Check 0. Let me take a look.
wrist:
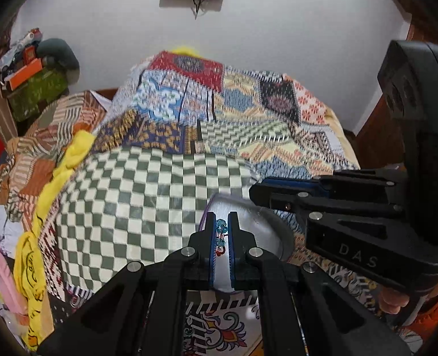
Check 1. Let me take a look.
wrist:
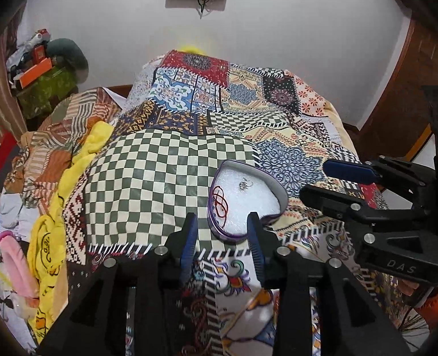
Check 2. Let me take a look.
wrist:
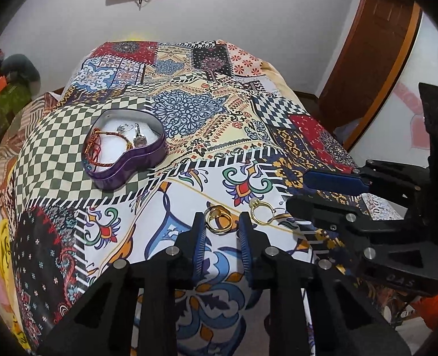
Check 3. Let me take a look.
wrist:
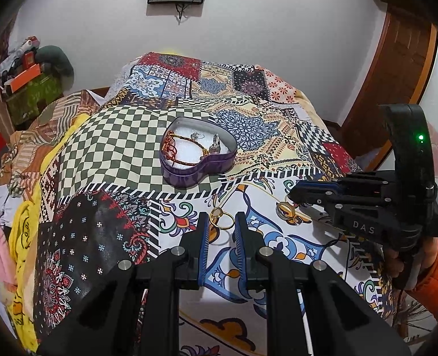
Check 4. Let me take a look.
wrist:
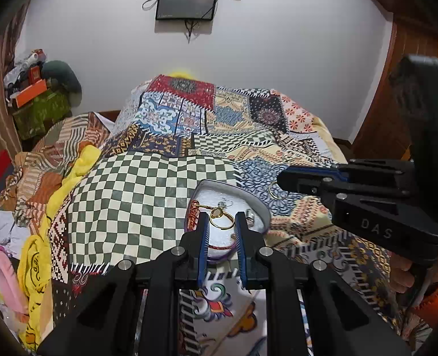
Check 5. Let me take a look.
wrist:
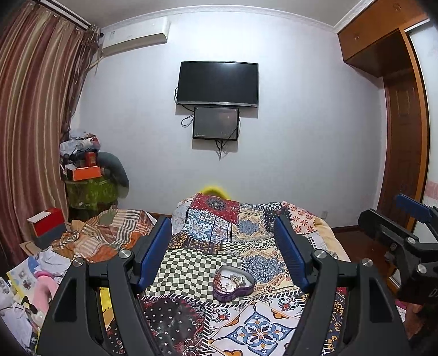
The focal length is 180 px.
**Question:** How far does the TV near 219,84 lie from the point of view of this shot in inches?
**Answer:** approximately 54.7 inches

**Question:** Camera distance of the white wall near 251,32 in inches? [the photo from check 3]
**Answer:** approximately 39.7 inches

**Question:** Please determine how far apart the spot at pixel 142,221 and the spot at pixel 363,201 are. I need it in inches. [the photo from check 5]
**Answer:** approximately 91.5 inches

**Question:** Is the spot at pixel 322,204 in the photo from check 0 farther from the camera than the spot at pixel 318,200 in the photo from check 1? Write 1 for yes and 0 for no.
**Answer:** 0

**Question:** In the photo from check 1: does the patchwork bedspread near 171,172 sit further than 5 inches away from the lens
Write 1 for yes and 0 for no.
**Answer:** 1

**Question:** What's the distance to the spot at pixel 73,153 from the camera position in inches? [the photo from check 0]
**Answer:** approximately 12.0 inches

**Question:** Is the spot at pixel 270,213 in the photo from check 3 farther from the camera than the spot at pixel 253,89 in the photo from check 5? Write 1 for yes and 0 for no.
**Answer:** 0

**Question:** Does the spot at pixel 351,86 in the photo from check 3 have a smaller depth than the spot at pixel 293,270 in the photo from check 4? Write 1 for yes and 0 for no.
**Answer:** 0

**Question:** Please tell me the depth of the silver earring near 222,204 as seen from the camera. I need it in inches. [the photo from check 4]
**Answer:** approximately 8.4 inches

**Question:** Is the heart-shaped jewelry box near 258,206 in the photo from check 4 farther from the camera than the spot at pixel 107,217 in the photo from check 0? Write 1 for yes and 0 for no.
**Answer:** 1

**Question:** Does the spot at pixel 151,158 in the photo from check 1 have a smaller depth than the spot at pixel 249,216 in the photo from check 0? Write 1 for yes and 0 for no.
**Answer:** 0

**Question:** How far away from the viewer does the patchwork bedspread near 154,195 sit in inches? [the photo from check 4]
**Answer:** approximately 8.7 inches

